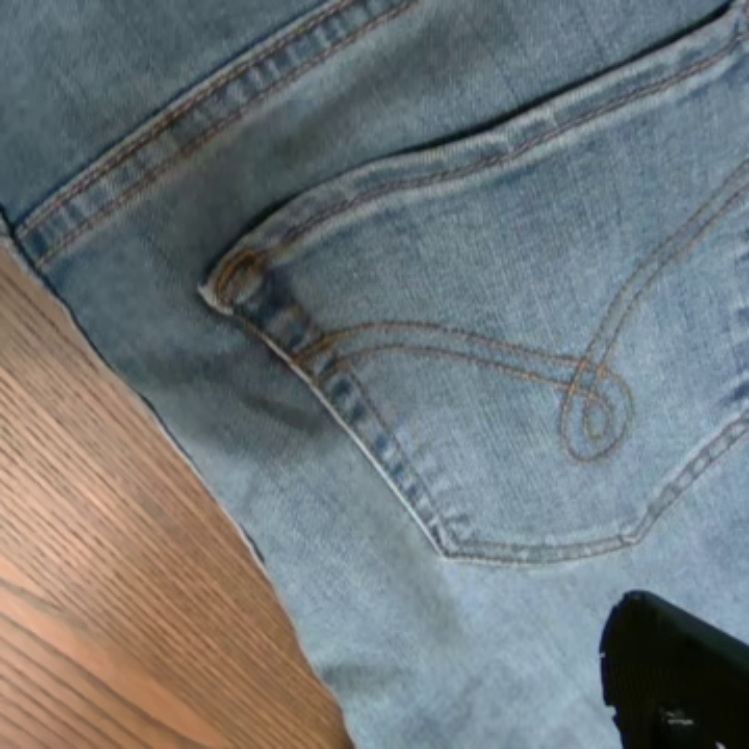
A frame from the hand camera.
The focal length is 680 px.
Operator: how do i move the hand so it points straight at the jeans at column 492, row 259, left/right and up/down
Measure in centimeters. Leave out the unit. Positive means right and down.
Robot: +5.7, -1.9
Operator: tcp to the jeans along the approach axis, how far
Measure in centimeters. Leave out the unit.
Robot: 11.4
